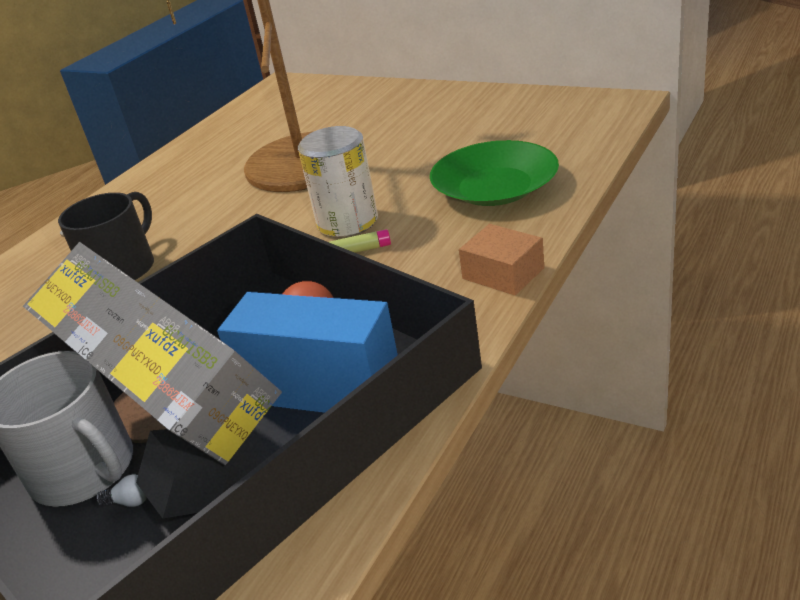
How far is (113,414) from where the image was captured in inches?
26.97

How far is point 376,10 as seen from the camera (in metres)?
1.31

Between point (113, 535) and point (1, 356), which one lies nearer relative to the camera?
point (113, 535)

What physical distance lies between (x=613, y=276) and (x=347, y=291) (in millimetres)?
689

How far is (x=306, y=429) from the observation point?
0.60 m

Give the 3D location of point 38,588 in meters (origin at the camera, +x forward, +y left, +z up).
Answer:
(0.614, 0.266, -0.213)

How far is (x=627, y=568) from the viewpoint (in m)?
1.31

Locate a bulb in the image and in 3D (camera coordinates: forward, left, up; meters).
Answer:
(123, 493), at (0.652, 0.216, -0.151)

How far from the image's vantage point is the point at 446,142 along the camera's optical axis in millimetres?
1136

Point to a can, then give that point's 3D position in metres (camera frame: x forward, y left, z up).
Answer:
(338, 181), at (0.923, 0.068, 0.131)

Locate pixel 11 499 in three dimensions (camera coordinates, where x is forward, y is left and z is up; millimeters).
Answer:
(695, 324, -166)

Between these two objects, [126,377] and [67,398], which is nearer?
[126,377]

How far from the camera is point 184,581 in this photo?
0.56m

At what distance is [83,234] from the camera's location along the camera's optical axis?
91.5 cm

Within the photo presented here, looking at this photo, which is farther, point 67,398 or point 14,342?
point 14,342

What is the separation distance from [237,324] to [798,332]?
1370mm

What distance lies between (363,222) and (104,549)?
0.47 metres

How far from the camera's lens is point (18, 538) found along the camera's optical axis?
0.66 meters

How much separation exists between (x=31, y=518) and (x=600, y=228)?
3.149ft
